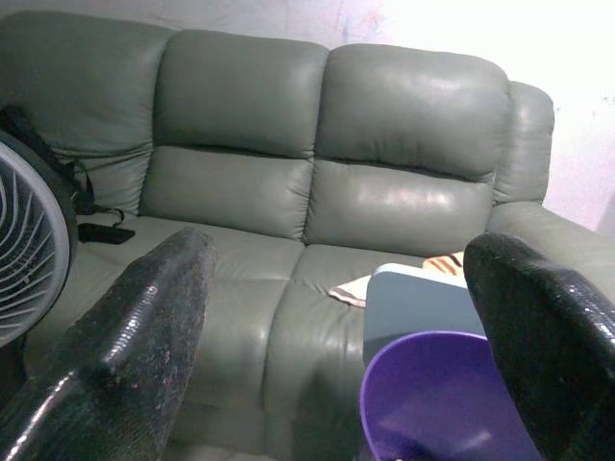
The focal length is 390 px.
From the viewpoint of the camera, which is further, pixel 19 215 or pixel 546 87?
pixel 546 87

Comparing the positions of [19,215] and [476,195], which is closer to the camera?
[19,215]

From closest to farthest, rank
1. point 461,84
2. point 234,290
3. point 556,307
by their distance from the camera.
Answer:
point 556,307 < point 234,290 < point 461,84

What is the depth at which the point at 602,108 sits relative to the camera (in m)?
1.23

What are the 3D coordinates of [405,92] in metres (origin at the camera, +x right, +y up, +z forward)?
(0.262, 0.355, 1.041)

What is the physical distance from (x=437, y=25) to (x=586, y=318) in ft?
4.51

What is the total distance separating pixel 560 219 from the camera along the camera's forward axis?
3.245ft

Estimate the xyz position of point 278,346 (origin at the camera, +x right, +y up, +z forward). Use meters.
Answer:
(-0.053, -0.222, 0.713)

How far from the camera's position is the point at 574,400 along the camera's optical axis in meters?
0.06

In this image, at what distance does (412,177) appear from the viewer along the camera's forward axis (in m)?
1.09

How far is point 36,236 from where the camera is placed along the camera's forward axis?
1.365ft

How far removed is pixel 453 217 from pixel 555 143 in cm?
55.4

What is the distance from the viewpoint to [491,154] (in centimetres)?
106.4

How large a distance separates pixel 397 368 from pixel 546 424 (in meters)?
0.45

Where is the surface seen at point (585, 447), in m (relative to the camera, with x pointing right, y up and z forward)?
(0.044, -0.035, 0.062)

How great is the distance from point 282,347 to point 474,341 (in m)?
0.34

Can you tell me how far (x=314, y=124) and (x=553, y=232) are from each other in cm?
66.7

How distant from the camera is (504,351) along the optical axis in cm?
8.2

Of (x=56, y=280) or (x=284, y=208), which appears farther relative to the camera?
(x=284, y=208)

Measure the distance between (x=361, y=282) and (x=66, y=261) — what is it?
60.2 centimetres

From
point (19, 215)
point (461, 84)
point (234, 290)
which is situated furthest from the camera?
point (461, 84)

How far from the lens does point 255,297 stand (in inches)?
31.89

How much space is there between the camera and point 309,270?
3.039 feet
